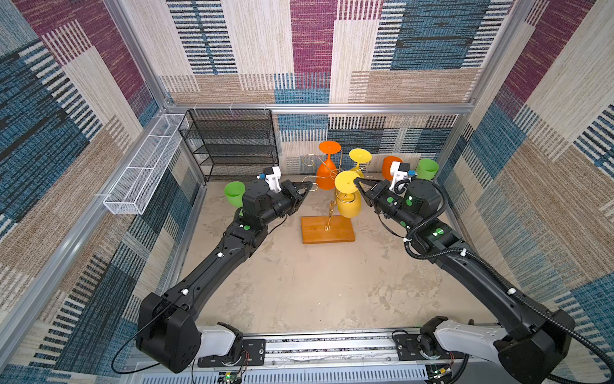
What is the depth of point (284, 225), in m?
1.053
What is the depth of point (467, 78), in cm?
91.7
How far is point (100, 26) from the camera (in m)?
0.671
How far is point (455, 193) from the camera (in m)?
1.132
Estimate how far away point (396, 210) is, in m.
0.600
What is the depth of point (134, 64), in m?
0.805
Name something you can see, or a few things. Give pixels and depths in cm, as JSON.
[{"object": "black mesh shelf rack", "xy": [224, 141], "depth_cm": 111.5}]
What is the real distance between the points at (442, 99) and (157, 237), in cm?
123.4
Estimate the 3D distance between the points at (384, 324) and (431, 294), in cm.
21.1
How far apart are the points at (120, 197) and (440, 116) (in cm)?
121.3
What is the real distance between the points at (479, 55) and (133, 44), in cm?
116.0
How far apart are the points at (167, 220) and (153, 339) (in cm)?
63.4
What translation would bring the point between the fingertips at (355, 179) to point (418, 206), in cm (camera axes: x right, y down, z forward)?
10.3, 7.2, -17.1
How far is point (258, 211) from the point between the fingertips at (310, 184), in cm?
21.6
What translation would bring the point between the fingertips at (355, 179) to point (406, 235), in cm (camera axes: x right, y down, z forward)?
8.4, 13.6, -15.5
